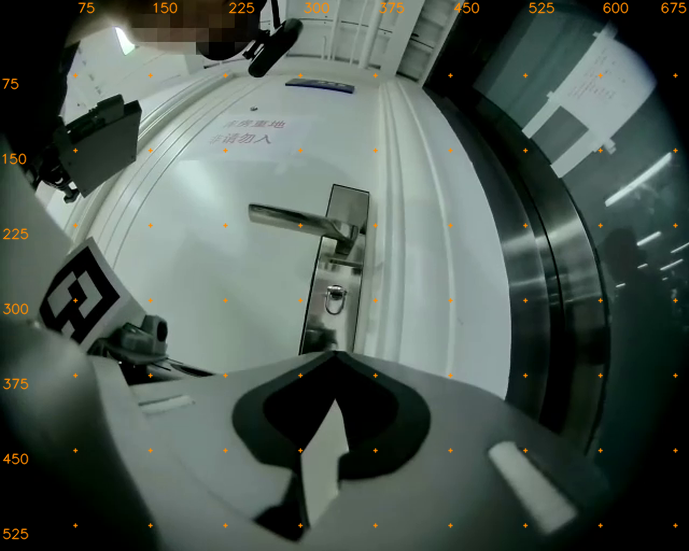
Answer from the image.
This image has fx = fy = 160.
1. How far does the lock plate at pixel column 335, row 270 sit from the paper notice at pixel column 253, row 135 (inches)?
15.8
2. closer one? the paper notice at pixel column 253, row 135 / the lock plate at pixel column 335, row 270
lock plate
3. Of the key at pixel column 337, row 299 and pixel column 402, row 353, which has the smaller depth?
pixel column 402, row 353
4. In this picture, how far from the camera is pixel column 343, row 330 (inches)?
7.9
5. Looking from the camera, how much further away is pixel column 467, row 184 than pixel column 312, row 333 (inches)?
4.1
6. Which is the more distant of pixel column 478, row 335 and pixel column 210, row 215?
pixel column 210, row 215
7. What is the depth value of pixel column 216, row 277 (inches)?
8.0
